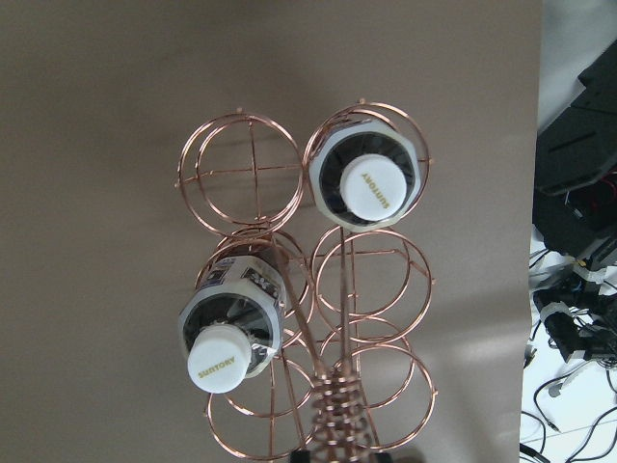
### What's the 3D distance the surface at [426, 128] to the surface at [308, 408] in centimetres?
approximately 35.8 cm

### How much deeper does the surface at [599, 24] sit in the image than the surface at [426, 128] in centimetres?
approximately 7.1 cm

### Work out which of the surface at [179, 61] and the surface at [95, 375] is closer to the camera.
the surface at [179, 61]

### the surface at [454, 244] or the surface at [474, 422] nearer to camera
the surface at [454, 244]

### The surface at [308, 408]: more than 41 cm from the lens or not?
yes

### Based on this photo, what's the distance between the surface at [179, 61] and the surface at [599, 24] in centimetres?
approximately 46.9 cm

### What's the length of the vector from the surface at [474, 422] to the surface at [95, 375] in centimetres?
approximately 47.3 cm

